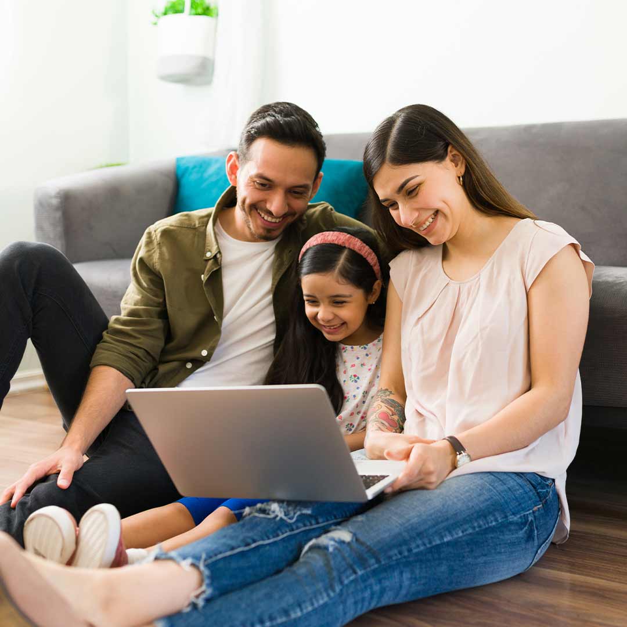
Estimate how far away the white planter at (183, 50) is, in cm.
285.4
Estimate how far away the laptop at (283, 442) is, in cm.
102.4
